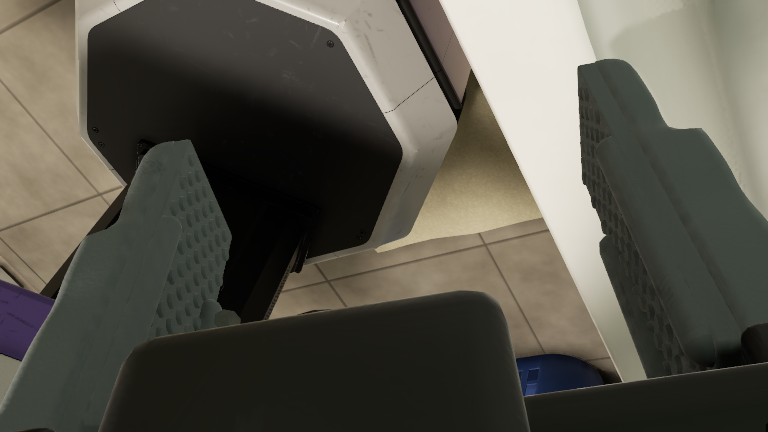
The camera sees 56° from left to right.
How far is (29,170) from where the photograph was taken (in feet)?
4.55

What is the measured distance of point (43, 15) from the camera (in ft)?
3.77

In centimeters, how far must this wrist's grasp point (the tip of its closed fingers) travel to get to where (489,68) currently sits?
28.1

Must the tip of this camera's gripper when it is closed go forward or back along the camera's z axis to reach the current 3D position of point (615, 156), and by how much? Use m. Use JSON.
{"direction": "back", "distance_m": 0.039}

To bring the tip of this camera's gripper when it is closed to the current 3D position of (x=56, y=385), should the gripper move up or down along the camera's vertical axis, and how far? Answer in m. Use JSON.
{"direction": "down", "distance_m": 0.037}

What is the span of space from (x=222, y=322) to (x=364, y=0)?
752 mm

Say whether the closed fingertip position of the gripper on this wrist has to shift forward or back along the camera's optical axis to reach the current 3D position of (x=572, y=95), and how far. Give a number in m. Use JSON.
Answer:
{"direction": "forward", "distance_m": 0.264}

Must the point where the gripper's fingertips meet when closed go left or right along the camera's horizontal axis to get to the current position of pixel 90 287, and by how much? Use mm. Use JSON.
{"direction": "left", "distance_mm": 49}

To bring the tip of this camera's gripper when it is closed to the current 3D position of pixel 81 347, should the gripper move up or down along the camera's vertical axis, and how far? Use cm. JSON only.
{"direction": "down", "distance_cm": 3.2}

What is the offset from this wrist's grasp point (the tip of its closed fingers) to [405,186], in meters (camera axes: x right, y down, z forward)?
(0.025, -0.024, 0.740)

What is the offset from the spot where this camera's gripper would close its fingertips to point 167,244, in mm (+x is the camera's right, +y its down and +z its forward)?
(-40, 18, -30)

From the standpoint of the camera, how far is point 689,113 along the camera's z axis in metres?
0.71

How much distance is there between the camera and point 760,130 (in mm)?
858

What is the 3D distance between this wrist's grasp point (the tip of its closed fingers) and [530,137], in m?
0.30

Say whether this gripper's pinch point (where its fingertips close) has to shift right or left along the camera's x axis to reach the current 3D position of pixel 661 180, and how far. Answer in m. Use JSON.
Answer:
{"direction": "right", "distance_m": 0.041}

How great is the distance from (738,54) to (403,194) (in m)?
0.41

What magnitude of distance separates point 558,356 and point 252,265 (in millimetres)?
745

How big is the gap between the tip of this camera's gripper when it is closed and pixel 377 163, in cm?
71.3

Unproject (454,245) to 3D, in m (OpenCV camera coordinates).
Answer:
(0.123, 0.052, 1.265)

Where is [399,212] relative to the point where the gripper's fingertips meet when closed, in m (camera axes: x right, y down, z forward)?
(0.019, 0.008, 0.783)
